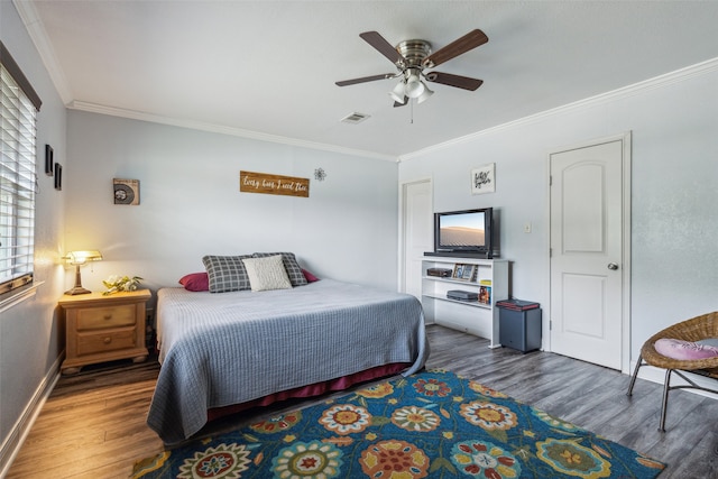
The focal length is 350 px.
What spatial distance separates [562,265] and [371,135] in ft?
8.37

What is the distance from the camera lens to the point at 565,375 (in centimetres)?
288

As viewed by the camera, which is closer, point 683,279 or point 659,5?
point 659,5

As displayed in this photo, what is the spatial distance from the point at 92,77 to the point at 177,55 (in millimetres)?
923

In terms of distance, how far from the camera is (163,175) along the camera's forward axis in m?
3.71

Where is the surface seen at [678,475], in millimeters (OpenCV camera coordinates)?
(1499, 1106, 1639)

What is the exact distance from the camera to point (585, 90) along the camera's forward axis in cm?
297

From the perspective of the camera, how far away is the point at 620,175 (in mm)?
2961

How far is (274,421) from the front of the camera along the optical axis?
211 centimetres

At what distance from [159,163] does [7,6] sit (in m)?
1.98

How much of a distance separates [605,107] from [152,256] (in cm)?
456

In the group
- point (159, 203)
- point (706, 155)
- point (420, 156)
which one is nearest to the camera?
point (706, 155)

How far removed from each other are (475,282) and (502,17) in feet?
9.05

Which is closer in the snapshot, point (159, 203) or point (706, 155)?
point (706, 155)

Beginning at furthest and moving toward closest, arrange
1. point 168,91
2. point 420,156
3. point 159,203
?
point 420,156 > point 159,203 > point 168,91

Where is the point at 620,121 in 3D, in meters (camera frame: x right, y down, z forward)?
(2.23, -1.00, 2.97)

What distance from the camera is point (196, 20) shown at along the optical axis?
6.77 feet

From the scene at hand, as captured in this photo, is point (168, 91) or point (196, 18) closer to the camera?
point (196, 18)

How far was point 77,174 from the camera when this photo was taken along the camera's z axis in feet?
10.9

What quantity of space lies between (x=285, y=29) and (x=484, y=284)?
3.06 m

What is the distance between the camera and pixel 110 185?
11.3 feet

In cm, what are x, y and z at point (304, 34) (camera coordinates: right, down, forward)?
(-34, -129, 220)

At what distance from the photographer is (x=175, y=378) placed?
6.11 ft
